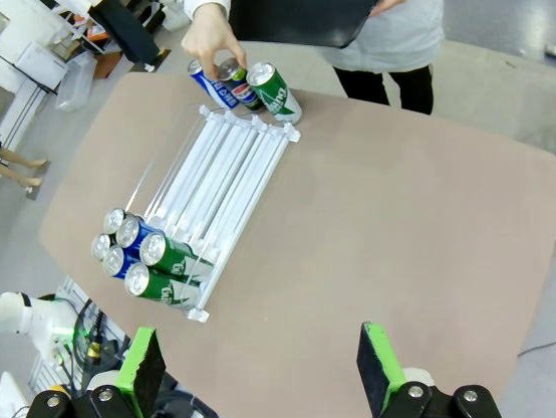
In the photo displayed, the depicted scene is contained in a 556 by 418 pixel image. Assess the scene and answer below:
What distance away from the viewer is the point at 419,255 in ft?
1.645

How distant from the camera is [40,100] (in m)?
3.582

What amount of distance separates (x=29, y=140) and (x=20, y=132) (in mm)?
359

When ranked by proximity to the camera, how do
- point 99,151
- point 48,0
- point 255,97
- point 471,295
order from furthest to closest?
1. point 48,0
2. point 99,151
3. point 255,97
4. point 471,295

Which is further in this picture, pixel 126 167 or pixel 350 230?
pixel 126 167

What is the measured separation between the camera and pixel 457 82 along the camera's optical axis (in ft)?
4.991

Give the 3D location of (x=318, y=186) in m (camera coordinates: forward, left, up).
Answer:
(0.610, -0.068, 0.038)

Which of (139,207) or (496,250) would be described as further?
(139,207)

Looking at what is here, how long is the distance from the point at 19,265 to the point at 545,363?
3.585m

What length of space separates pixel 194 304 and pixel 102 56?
324.7 cm

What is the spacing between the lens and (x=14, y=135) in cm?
342.2

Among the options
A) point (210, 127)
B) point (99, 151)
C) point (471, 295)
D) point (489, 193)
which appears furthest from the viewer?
point (99, 151)

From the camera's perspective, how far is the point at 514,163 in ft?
1.580

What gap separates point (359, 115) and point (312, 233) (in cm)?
22.9

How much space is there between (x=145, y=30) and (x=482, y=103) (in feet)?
7.326

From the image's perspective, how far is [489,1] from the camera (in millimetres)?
1590

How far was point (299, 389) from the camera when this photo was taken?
0.501 m

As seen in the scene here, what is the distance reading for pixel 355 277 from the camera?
0.530 meters

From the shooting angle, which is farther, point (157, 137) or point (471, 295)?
point (157, 137)

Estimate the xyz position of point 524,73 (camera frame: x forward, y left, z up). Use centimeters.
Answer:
(138.4, -118.0, 65.1)

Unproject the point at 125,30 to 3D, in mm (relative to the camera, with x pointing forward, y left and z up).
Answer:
(2208, 1058, 1262)

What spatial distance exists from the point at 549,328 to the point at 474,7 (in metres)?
1.667

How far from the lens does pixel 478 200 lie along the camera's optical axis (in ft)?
1.609
